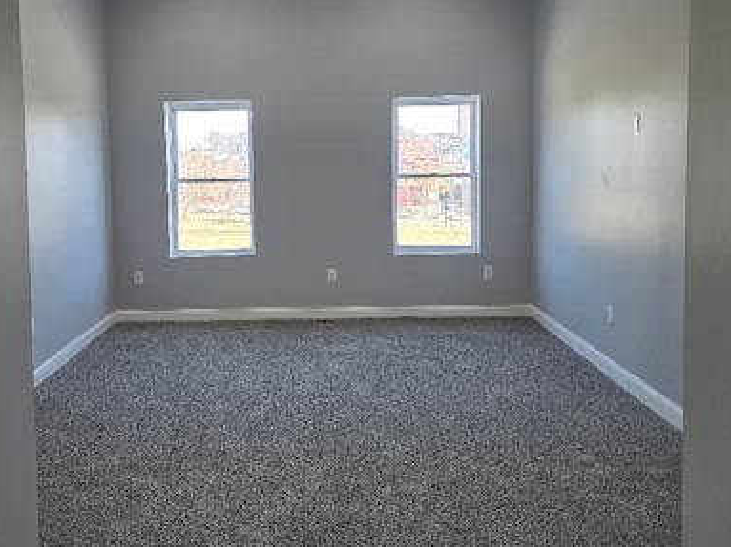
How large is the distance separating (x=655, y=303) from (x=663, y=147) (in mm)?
892

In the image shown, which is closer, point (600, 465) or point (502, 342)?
point (600, 465)

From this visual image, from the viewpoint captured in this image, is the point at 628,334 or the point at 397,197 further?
the point at 397,197

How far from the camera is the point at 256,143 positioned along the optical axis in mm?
7244

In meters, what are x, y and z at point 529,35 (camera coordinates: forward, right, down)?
(7.23, 1.34, -1.96)

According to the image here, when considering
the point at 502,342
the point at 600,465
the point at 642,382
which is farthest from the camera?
the point at 502,342

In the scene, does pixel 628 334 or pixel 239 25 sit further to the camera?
pixel 239 25

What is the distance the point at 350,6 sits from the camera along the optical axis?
7104mm

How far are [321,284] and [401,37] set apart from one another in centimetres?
217

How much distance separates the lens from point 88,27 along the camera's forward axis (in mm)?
6573

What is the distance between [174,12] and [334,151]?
5.70 ft

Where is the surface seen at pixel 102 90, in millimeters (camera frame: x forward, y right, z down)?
(6947, -2126, -1477)

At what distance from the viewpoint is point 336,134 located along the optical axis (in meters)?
7.28

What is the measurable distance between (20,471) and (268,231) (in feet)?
15.2

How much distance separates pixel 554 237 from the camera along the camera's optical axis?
6.93m

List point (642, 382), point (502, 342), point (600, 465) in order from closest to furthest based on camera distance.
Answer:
point (600, 465), point (642, 382), point (502, 342)

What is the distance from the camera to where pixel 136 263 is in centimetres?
733

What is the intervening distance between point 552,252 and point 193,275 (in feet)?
9.61

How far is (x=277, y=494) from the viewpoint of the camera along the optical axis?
12.9 feet

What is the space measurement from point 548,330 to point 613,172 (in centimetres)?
175

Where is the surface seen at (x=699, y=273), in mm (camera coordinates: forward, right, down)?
(2738, 1002, -4)

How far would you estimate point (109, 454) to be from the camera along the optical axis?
14.5ft

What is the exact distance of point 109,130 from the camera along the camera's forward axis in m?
7.11
